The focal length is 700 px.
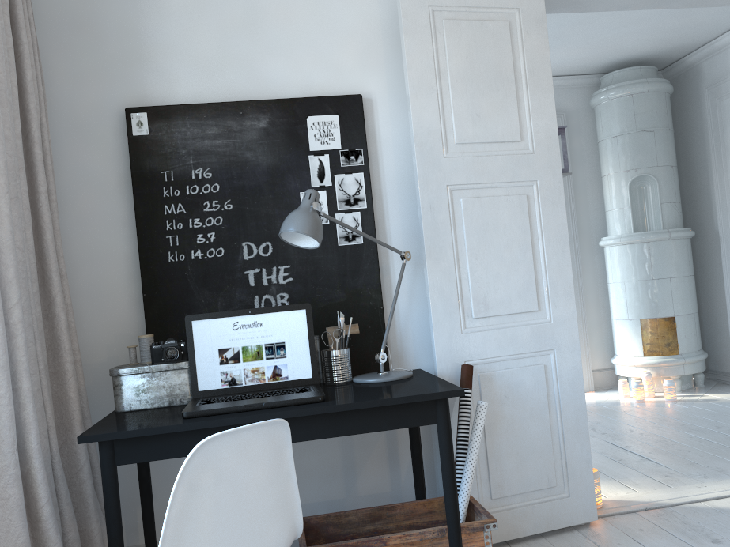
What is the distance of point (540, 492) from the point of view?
290 centimetres

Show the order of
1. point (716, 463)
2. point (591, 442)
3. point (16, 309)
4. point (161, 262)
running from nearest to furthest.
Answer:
point (16, 309) → point (161, 262) → point (716, 463) → point (591, 442)

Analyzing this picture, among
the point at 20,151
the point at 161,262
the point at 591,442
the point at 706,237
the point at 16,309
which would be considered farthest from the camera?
the point at 706,237

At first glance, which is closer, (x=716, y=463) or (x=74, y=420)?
(x=74, y=420)

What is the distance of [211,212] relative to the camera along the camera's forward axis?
2.81m

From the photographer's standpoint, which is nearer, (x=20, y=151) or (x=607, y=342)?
(x=20, y=151)

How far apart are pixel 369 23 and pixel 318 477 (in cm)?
192

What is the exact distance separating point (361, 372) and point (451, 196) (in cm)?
81

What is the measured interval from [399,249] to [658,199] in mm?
3649

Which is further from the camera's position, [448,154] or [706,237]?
[706,237]

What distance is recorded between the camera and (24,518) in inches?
79.5

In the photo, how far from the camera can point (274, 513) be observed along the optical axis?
169 cm

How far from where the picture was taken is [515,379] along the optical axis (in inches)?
114

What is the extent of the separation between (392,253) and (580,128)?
13.2 ft

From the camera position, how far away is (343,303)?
287cm

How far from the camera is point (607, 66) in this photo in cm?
604

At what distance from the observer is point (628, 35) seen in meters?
5.30

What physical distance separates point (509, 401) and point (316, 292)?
912 mm

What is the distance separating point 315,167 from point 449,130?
57cm

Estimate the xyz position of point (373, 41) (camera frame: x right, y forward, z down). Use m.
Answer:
(0.04, 2.99, -0.98)

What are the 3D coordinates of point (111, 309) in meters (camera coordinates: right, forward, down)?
(-1.01, 2.80, 0.14)

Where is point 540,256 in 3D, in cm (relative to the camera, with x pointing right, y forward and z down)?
(74, 296, -7)

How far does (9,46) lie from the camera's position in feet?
7.93
